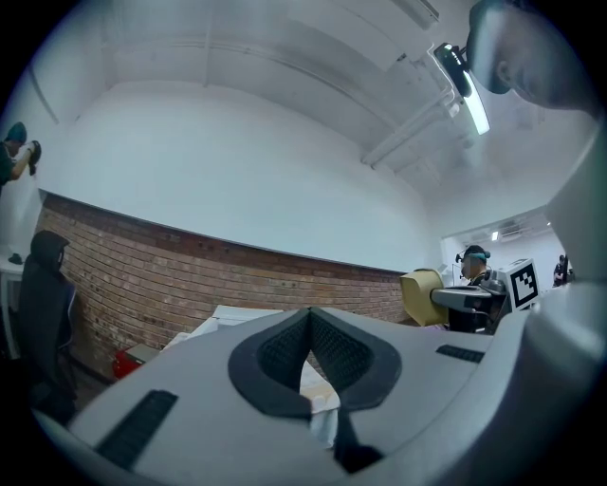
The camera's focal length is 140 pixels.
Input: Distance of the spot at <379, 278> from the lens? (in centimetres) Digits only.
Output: 161.0
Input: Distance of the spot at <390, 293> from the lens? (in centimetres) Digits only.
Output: 166.3
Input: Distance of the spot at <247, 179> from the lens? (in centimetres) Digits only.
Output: 99.6
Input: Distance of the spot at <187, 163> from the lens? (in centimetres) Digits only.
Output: 80.4
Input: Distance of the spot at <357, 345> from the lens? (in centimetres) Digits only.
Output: 6.3
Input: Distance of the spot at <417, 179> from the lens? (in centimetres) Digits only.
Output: 227.4
